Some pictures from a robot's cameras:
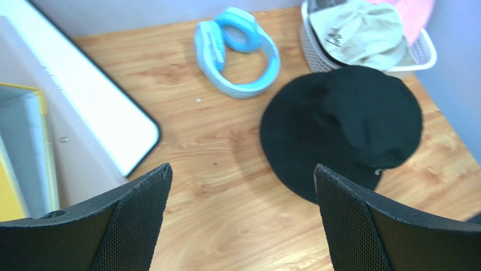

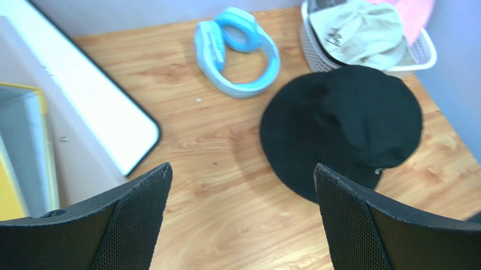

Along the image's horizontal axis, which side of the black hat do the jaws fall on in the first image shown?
left
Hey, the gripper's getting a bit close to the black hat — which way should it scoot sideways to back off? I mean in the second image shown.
left
